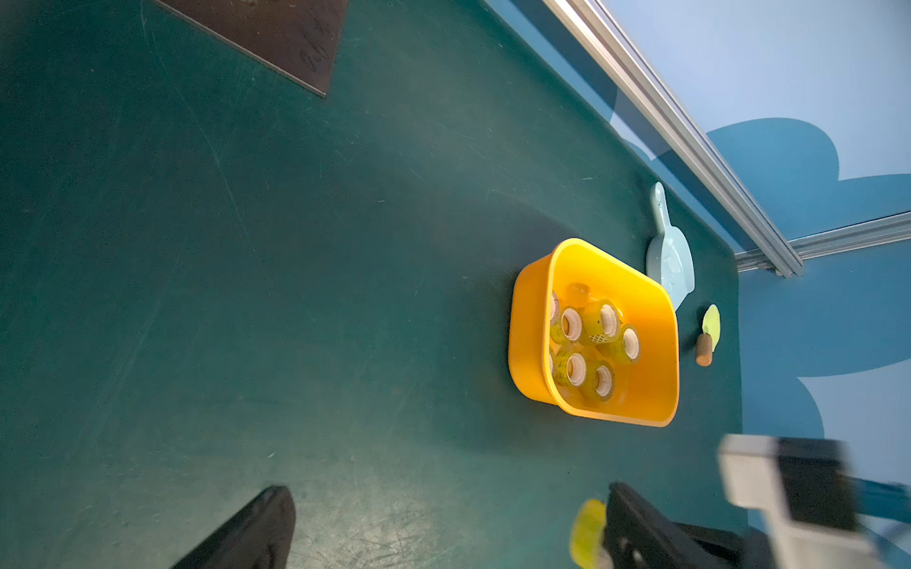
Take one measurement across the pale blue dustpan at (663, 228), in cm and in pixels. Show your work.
True size ≈ 19.5 cm
Opposite edges: (656, 183), (676, 308)
Apparent size = √((676 - 656)² + (308 - 183)²) = 127 px
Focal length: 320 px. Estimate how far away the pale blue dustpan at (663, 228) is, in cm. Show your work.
Depth = focal length × true size / apparent size = 320 × 19.5 / 127 = 49.1 cm
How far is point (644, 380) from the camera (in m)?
0.419
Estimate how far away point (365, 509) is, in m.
0.244
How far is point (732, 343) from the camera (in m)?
0.664
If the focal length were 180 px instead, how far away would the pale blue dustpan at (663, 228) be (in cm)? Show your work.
Depth = focal length × true size / apparent size = 180 × 19.5 / 127 = 27.6 cm
